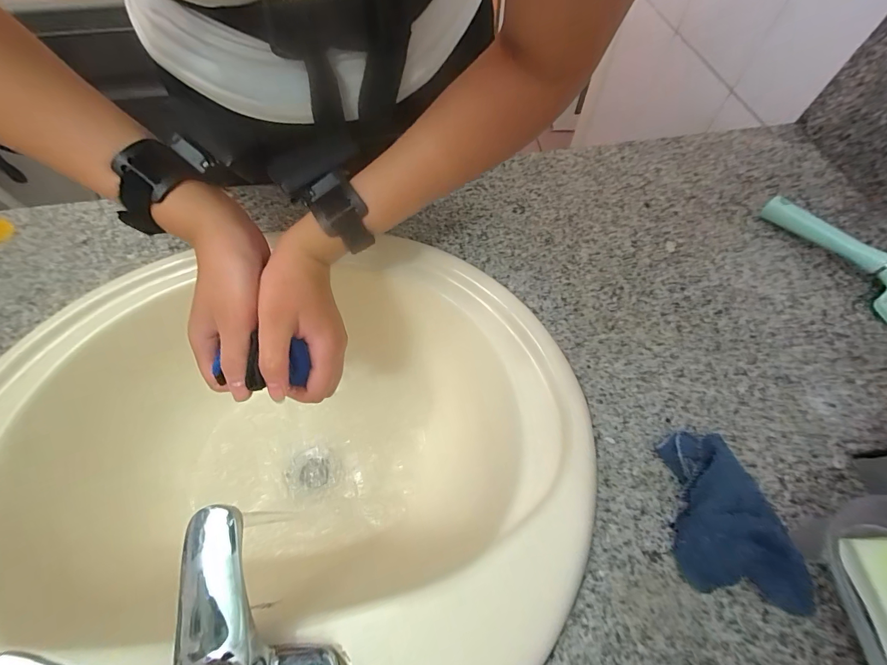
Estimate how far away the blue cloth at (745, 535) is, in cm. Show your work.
Endpoints: (677, 432), (800, 616)
Real size ≈ 16.5 cm
Size in pixels = √((800 - 677)² + (616 - 432)²) = 221 px
Focal length ≈ 380 px
Distance = focal length · real size / size in pixels = 380 · 16.5 / 221 = 28.4 cm
